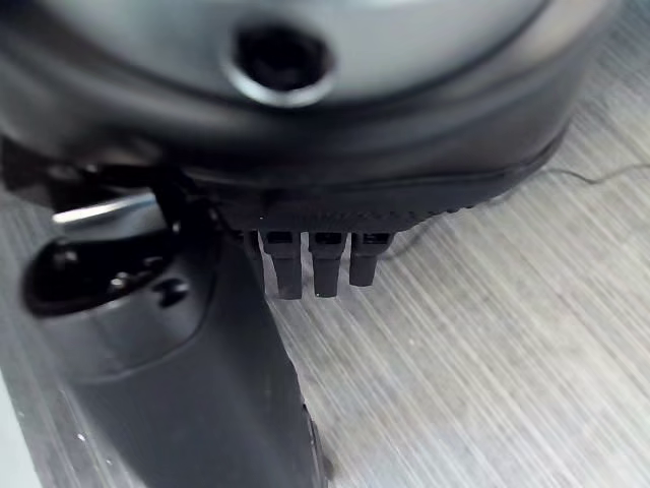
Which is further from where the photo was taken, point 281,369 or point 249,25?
point 281,369

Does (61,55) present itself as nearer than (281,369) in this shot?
Yes

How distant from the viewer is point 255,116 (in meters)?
0.051

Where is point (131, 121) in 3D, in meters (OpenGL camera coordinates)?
(-0.029, 0.020, -0.046)

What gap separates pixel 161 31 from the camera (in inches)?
1.48

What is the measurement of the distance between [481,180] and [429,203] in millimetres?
11

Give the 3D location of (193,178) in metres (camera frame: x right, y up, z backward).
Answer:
(-0.022, 0.013, -0.052)

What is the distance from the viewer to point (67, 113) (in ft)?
0.144

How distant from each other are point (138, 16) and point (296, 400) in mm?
72

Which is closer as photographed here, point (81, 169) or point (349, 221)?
point (81, 169)

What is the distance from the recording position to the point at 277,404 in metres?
0.061

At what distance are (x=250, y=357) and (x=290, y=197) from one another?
30 millimetres

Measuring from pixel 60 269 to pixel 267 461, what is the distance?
52 mm

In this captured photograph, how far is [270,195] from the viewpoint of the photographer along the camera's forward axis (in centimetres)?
5.8

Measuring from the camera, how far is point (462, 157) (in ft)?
0.195

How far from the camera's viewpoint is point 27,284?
0.136ft

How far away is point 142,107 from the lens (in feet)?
0.151

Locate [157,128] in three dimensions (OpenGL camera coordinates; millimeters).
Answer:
(-25, 19, -48)

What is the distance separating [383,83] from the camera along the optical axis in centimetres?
6.2

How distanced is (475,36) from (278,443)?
84 mm
